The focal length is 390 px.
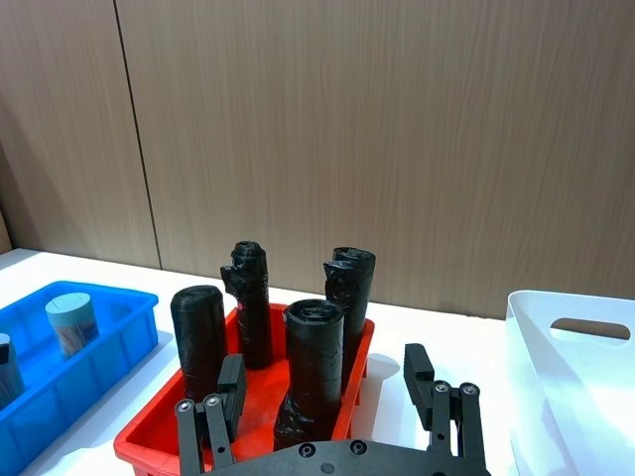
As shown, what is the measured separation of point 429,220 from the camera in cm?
57.5

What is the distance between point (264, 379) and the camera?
0.478m

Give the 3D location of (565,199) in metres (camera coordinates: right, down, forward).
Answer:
(0.327, -0.051, 0.507)

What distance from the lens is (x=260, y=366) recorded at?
0.488m

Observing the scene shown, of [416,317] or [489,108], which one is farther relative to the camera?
[416,317]

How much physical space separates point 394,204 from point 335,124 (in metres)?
0.146

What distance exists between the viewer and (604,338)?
54.7cm

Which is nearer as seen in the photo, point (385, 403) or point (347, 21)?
point (385, 403)

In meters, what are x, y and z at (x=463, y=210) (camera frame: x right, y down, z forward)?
(0.210, -0.039, 0.553)

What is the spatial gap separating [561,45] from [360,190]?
0.988 ft

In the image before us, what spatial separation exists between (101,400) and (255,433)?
191mm

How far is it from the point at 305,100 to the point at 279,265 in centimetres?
27.9

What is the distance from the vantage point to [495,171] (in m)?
0.522

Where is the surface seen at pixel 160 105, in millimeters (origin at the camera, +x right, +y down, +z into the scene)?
(-259, -221, 647)

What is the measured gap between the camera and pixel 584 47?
1.457 ft

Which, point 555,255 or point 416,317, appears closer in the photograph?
point 555,255

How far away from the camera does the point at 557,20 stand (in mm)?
444

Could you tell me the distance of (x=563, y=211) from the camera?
51.3 cm

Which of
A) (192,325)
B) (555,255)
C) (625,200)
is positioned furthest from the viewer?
(555,255)

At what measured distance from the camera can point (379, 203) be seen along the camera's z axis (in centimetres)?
58.9

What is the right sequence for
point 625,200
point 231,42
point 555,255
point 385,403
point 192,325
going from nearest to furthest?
point 192,325
point 385,403
point 625,200
point 555,255
point 231,42

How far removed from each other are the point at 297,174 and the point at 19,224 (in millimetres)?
677

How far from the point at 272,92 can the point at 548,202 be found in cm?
41.5
